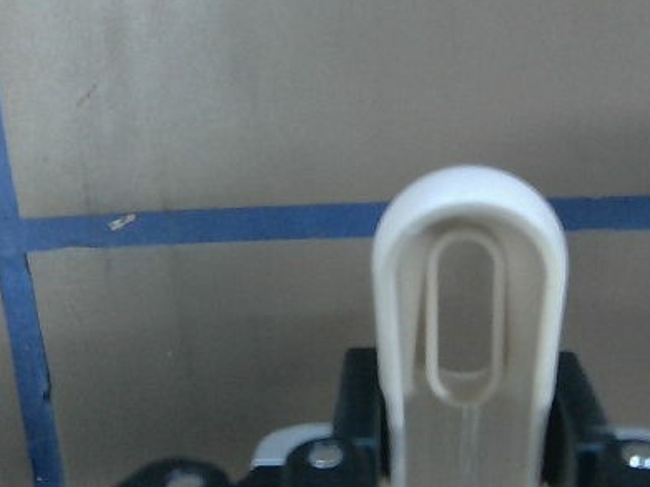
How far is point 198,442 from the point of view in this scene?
0.779 feet

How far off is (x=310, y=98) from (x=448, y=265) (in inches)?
2.34

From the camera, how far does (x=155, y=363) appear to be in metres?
0.234

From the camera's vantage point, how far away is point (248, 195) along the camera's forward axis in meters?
0.219

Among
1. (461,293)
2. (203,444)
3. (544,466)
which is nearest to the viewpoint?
(544,466)

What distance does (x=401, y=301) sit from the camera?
131mm

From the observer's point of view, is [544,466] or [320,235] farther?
[320,235]

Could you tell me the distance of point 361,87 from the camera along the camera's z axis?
20.8 centimetres

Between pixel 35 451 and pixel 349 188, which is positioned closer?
pixel 349 188

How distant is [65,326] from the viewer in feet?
0.775

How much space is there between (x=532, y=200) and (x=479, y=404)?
4.3cm

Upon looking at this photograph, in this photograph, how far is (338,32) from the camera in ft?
0.678

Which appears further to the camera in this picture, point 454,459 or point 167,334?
point 167,334

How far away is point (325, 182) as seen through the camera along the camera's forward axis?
0.215 m

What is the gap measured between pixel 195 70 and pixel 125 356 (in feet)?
0.284

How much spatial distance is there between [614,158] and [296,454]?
0.134 m

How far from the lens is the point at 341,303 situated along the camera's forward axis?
222mm

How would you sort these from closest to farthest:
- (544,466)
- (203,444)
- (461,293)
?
(544,466), (461,293), (203,444)

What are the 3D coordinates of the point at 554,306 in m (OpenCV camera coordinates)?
(0.038, 0.011, 0.125)

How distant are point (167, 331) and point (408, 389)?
4.37 inches

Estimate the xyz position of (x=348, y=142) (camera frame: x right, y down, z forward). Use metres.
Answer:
(0.006, -0.028, 0.212)

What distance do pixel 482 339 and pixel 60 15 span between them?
5.81 inches

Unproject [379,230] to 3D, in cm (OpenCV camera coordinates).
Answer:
(0.9, -0.2, 12.9)
